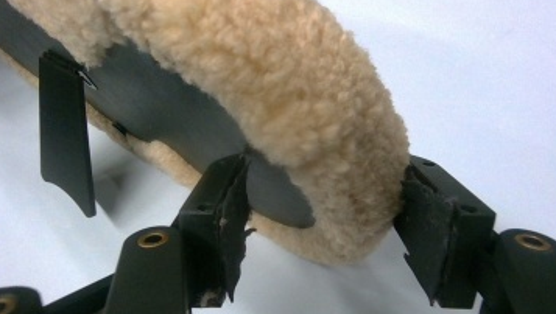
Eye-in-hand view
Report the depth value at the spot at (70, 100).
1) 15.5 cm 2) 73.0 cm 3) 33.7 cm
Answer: 1
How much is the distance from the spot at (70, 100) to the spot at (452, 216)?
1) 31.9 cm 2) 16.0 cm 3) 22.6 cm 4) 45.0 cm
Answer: 2
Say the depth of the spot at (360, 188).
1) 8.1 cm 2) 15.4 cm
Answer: 1
